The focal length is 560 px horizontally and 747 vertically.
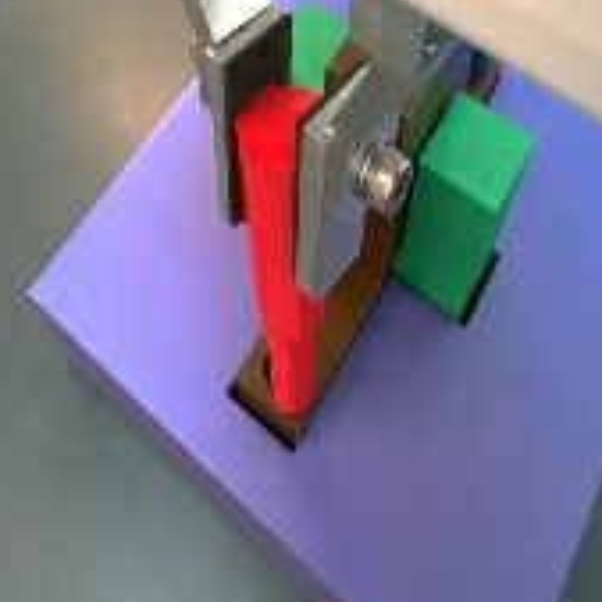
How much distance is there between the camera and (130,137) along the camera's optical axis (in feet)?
1.14

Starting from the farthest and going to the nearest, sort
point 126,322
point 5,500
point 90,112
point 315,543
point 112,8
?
point 112,8 > point 90,112 > point 5,500 > point 126,322 > point 315,543

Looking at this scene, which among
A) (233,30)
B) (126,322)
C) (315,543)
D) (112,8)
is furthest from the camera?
(112,8)

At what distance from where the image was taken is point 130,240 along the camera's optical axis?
0.831 feet

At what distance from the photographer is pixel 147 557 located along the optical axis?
0.822ft

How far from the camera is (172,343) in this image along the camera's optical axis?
233 mm

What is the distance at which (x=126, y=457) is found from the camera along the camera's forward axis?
26.9cm

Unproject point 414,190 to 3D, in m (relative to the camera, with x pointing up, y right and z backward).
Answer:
(0.030, 0.042, -0.210)

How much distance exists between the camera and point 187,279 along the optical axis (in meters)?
0.24

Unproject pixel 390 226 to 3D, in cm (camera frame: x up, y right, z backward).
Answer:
(2.1, 3.3, -21.1)

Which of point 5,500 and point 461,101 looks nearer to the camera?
point 461,101

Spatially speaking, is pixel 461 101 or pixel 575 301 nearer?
pixel 461 101

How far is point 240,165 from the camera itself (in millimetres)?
148

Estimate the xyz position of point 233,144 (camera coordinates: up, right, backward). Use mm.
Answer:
(31, -18, -146)

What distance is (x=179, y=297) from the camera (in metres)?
0.24

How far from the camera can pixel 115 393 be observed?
9.93 inches

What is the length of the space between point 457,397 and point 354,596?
0.07 meters

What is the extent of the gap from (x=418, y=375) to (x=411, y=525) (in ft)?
0.15

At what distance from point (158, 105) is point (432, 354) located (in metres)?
0.22

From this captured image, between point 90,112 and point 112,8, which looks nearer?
point 90,112

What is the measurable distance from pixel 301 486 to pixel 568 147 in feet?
0.58

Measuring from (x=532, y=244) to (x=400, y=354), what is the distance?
0.238 ft
